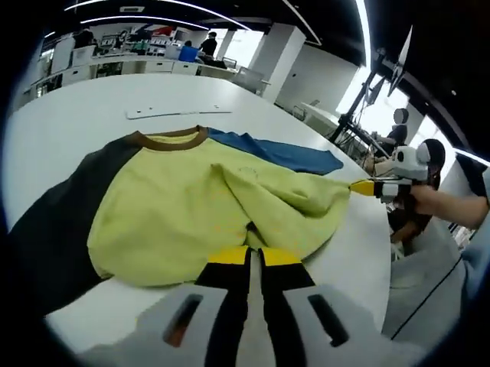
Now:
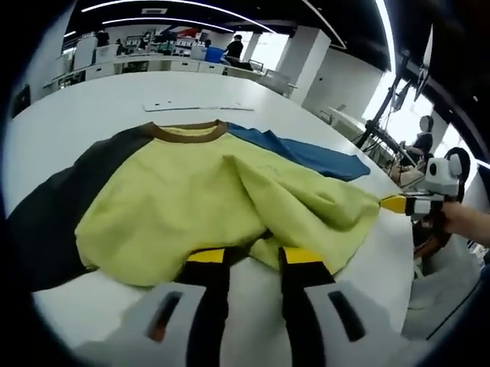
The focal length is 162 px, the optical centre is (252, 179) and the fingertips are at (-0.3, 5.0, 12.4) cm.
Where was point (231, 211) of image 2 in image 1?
[222, 212]
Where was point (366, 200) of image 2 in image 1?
[336, 188]
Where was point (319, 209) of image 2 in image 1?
[296, 203]
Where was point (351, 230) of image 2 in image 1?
[324, 216]
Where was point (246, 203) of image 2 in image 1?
[234, 204]
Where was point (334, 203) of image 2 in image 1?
[308, 198]
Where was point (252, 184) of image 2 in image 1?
[236, 187]
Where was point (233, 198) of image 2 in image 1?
[221, 200]
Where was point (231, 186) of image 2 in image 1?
[219, 190]
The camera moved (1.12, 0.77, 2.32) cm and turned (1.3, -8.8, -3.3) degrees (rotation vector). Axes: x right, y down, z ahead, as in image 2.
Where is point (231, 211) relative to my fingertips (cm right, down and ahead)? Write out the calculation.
In image 1: (222, 212)
Lens distortion: small
Corrected for the turn = (222, 212) rotated by (-1.3, 8.8, 3.3) degrees = (245, 214)
Shift in x = 245 - 231 = 14 px
Pixels from centre = 245 - 252 = -7 px
Depth = (focal length * move right - pixels from centre * move ahead) / shift = (162 * 1.12 - (-7) * 2.32) / 14 = (181.44 - (-16.24)) / 14 = 197.68 / 14 = 14.1 cm
Right of the camera = (x - centre x) * depth / focal length = (231 - 252) * 14.1 / 162 = -1.8 cm
Down from the camera = (y - centre y) * depth / focal length = (211 - 179) * 14.1 / 162 = 2.8 cm
From the fingertips = (right, down, depth) - fingertips = (-1.8, 2.8, 14.1) - (-0.3, 5.0, 12.4) = (-1.5, -2.2, 1.7) cm
Between the fingers? no
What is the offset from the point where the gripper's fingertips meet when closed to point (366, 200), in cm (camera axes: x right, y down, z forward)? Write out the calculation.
In image 1: (336, 188)
Lens distortion: too large to triangulate
Depth by eye ~ 19.2 cm
Right of the camera ~ 16.6 cm
Down from the camera ~ 3.0 cm
From the fingertips = (right, down, depth) - fingertips = (16.6, 3.0, 19.2) - (-0.3, 5.0, 12.4) = (16.9, -2.0, 6.8) cm
Between the fingers? no
